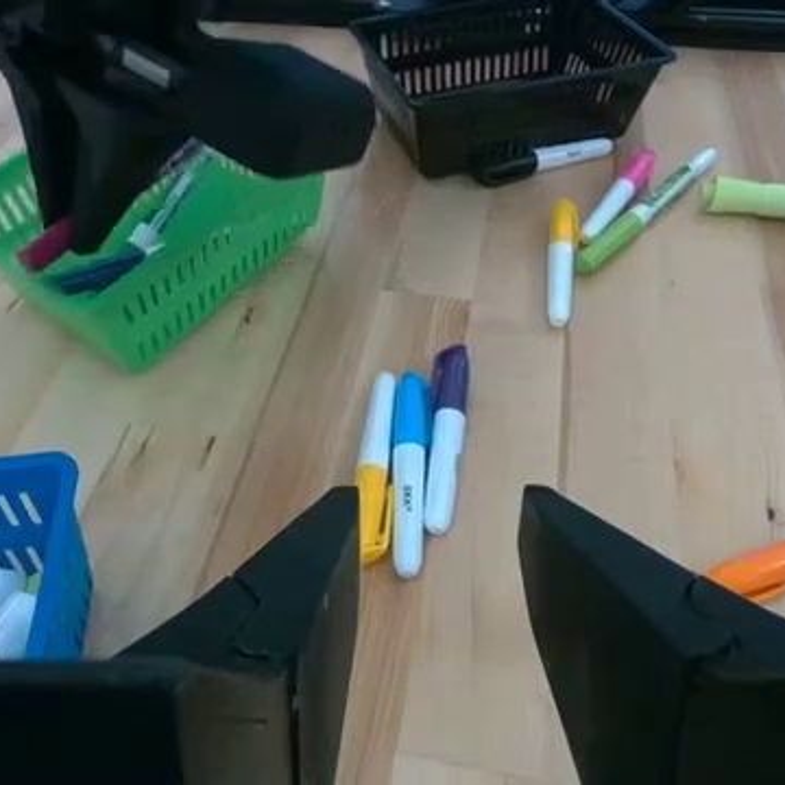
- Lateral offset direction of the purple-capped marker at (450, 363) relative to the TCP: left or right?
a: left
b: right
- b
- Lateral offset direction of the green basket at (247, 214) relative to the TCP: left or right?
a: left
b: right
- a
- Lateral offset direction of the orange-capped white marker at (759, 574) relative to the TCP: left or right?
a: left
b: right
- b
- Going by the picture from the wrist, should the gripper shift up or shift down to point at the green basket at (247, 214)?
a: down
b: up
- b
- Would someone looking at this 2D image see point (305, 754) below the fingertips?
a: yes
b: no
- a
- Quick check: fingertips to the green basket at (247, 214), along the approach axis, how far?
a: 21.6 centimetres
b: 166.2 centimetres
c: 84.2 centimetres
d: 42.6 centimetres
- a
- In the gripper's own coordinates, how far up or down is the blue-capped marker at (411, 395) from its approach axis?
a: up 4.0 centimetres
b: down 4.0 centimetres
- b
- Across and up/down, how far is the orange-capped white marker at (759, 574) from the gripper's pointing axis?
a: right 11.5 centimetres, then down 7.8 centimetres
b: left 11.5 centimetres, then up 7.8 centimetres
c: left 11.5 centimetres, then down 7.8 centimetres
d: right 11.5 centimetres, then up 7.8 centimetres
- a
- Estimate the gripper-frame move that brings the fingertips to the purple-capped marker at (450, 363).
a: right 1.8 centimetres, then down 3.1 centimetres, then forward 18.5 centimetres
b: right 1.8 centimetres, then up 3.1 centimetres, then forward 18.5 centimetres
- a
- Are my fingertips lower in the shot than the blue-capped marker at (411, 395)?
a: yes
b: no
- a
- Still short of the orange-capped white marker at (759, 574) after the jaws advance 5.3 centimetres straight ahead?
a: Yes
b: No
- a
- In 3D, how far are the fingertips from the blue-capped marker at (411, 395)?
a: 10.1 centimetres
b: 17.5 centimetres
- b
